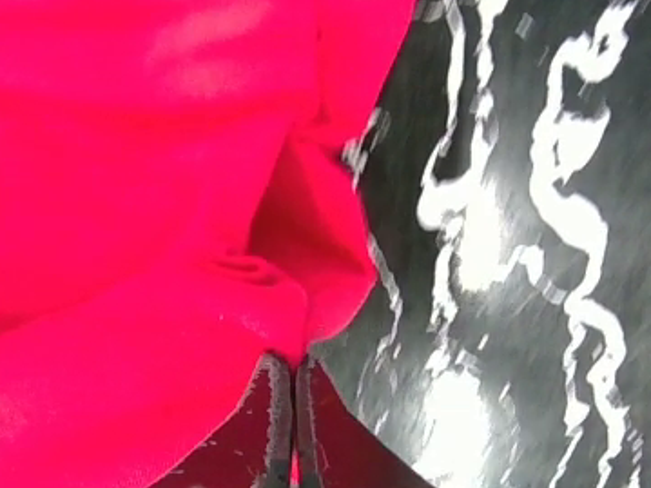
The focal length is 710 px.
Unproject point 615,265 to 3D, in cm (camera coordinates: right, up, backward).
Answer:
(10.2, -0.8, -25.3)

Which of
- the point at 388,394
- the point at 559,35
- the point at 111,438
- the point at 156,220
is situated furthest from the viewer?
the point at 388,394

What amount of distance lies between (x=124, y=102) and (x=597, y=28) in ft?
0.526

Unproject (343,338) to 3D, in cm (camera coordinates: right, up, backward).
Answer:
(0.7, -3.6, -26.9)

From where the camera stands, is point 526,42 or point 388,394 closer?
point 526,42

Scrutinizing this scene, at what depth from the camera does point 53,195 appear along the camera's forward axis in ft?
0.768

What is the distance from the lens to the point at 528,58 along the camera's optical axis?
0.816 feet

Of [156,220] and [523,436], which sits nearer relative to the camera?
[156,220]

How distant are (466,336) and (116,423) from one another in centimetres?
14.4

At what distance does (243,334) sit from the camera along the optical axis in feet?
0.527

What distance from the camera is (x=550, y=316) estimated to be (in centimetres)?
25.8

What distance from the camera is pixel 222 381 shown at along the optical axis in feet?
0.508

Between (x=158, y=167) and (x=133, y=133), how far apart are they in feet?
0.052

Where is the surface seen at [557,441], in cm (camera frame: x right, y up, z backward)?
(8.6, -7.4, -26.3)

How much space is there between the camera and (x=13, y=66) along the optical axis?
0.238 meters

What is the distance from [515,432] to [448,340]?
4.3 centimetres

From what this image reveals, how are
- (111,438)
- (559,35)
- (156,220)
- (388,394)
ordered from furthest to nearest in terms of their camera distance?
(388,394), (559,35), (156,220), (111,438)

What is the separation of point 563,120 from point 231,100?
11.4cm

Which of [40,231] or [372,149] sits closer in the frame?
[40,231]

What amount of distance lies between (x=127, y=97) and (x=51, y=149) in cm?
3.2

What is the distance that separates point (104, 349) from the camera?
0.542ft

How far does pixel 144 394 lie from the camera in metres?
0.157

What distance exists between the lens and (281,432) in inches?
3.98
